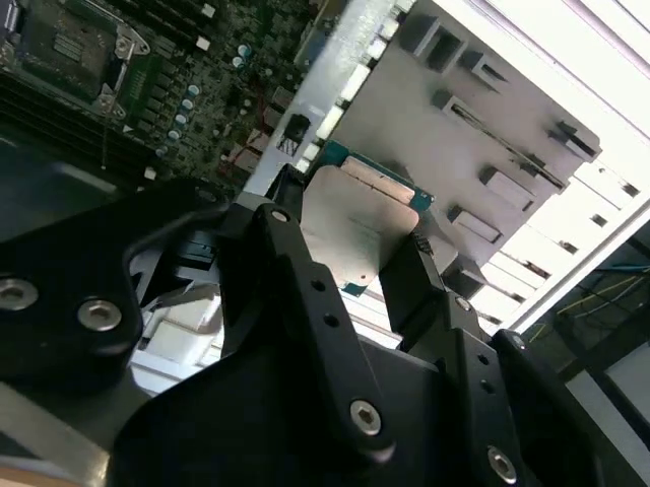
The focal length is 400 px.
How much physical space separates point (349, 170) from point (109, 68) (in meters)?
0.262

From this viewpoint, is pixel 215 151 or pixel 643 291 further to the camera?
pixel 643 291

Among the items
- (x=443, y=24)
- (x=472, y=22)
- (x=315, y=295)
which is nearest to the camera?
(x=315, y=295)

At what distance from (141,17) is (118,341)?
306 millimetres

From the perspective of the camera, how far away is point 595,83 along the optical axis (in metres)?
0.349

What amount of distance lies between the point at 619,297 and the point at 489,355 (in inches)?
70.15

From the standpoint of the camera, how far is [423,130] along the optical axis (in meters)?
0.355

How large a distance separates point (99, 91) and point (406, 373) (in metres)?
0.331

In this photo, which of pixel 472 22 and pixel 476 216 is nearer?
pixel 472 22

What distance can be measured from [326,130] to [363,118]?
0.034m

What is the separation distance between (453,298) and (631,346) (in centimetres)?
148.9

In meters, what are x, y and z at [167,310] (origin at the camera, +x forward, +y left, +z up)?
(0.242, 0.094, -0.042)

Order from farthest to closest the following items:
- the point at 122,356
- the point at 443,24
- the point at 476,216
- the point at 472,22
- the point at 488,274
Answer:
the point at 488,274 > the point at 476,216 > the point at 472,22 > the point at 443,24 > the point at 122,356

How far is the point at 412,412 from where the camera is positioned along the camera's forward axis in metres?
0.078

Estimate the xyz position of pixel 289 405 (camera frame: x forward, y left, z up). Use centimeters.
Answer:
(6.9, 0.6, -2.8)

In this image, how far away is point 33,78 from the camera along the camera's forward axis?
305mm

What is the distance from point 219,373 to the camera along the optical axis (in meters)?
0.069

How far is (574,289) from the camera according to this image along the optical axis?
57.87 inches

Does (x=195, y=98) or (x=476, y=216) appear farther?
(x=476, y=216)

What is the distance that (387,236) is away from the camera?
152 millimetres

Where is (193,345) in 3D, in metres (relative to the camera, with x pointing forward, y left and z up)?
(0.254, 0.082, -0.066)

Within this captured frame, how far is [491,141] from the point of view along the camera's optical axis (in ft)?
1.191

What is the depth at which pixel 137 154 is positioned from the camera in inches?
13.38
